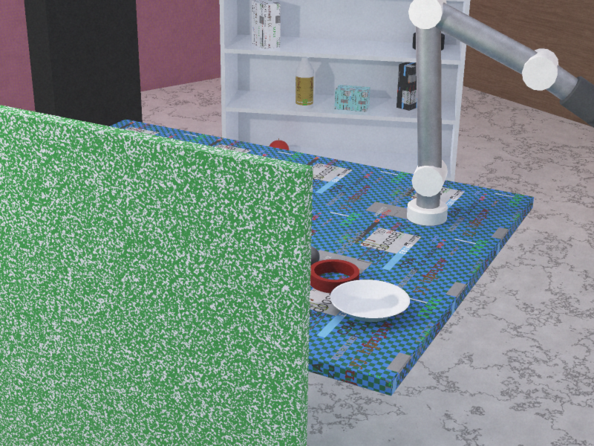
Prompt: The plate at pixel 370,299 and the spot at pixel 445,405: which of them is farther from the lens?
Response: spot at pixel 445,405

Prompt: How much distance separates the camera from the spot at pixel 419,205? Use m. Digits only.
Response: 2.05

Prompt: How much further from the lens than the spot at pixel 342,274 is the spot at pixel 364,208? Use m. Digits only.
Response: 0.30

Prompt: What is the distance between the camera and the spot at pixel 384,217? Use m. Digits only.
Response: 2.09

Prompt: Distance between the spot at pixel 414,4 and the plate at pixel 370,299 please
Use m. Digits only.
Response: 0.59

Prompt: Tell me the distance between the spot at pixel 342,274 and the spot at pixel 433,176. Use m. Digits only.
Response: 0.33

